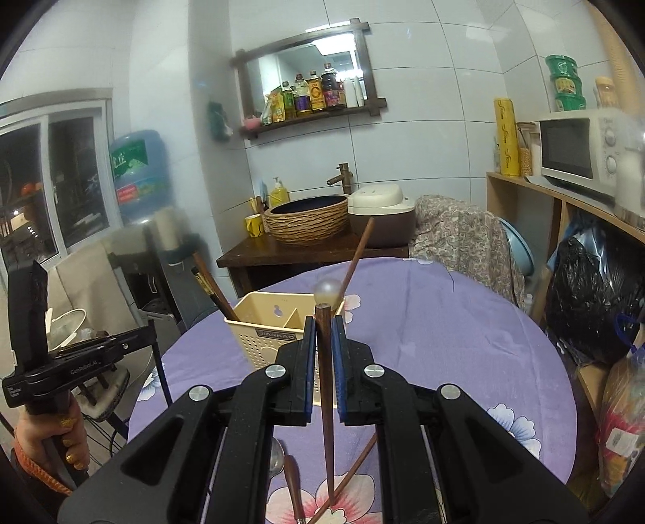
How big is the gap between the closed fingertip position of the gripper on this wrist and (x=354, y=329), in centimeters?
35.2

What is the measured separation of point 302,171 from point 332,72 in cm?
54.9

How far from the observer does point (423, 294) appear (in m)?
0.511

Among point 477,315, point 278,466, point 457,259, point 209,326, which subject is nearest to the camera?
point 278,466

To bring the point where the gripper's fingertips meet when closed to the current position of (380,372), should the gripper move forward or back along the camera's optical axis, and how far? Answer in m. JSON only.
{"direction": "back", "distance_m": 0.056}

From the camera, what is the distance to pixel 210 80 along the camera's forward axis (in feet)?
2.915

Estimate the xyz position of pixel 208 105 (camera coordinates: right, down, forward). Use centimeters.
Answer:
(-54.1, -73.1, 91.0)

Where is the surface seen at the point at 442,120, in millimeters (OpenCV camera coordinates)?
(588, -686, 974)

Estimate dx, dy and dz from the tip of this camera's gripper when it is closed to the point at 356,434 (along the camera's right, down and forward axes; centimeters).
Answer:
(4.3, 18.8, 13.2)

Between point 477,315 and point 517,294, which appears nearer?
point 477,315

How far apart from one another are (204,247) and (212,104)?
0.704m

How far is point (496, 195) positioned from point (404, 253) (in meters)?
0.729

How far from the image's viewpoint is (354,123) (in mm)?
1086

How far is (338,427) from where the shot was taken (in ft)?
0.905

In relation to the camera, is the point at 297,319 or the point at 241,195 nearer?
the point at 297,319

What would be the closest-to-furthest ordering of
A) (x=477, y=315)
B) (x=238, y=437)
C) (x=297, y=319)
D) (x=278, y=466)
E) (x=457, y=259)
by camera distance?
1. (x=238, y=437)
2. (x=278, y=466)
3. (x=297, y=319)
4. (x=477, y=315)
5. (x=457, y=259)

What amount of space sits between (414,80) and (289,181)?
33.76 inches

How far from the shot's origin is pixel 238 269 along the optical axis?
1.035 m

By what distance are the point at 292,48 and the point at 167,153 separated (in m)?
0.852

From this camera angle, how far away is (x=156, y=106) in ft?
2.705

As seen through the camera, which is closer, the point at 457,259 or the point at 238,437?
the point at 238,437

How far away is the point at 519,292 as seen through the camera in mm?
752

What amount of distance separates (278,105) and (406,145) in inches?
26.02

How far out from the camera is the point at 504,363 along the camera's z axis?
289mm

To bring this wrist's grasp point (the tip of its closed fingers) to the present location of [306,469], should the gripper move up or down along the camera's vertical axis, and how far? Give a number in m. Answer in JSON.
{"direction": "down", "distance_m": 0.218}

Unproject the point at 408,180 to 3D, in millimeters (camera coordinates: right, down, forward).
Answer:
(429, -397, 1144)

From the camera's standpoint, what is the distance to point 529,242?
2.984ft
